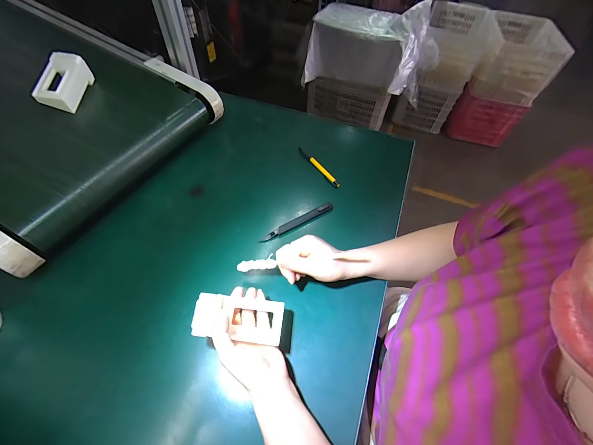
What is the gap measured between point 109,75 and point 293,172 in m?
0.435

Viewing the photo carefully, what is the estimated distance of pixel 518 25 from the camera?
1.641m

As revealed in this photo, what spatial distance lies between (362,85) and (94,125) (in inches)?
60.16

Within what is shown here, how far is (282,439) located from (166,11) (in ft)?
2.469

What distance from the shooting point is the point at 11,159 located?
433 mm

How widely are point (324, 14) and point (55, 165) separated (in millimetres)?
1618

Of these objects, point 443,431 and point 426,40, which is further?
point 426,40

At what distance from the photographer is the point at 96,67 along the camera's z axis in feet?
1.859

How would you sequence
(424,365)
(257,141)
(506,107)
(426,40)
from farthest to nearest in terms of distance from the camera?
(506,107) → (426,40) → (257,141) → (424,365)

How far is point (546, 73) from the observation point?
1432 millimetres

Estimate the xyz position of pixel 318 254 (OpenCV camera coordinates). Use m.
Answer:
(0.032, 0.045, 0.380)

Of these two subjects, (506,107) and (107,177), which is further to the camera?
(506,107)

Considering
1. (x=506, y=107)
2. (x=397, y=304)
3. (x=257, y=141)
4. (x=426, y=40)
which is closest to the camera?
(x=397, y=304)

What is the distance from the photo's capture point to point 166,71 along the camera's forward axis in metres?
0.593

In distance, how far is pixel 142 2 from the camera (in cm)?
65.1

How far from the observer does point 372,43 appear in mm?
1417

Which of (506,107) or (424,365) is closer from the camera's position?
(424,365)

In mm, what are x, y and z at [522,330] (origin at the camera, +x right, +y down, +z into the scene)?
(165, 79, 197)

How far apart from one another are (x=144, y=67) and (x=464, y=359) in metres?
0.757

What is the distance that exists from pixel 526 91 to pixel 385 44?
0.871 meters

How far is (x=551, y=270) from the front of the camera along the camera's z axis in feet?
0.650

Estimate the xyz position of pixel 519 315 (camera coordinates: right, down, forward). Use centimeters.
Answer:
(16.8, 7.0, 20.2)

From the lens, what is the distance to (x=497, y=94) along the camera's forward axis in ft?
5.157
